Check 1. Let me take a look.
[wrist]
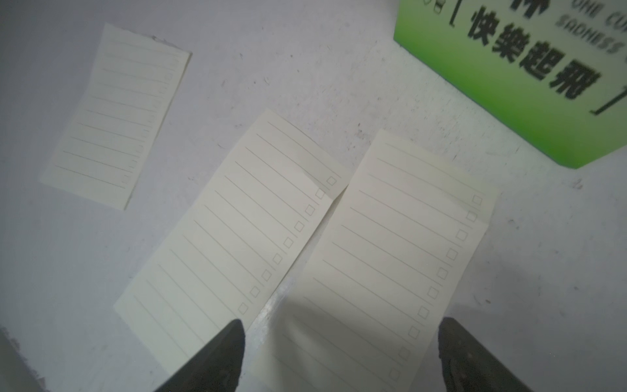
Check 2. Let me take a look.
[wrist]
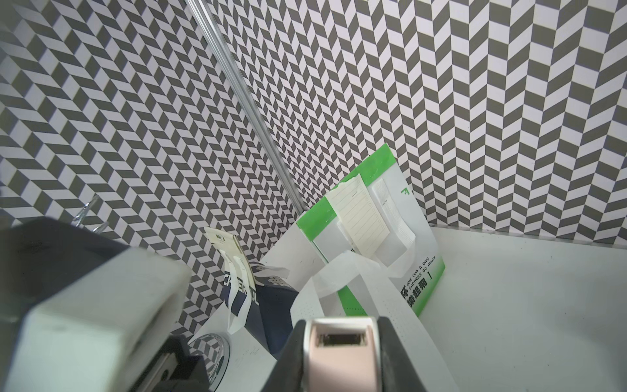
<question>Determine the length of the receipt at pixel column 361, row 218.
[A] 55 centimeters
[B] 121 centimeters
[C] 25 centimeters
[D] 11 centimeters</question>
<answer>D</answer>
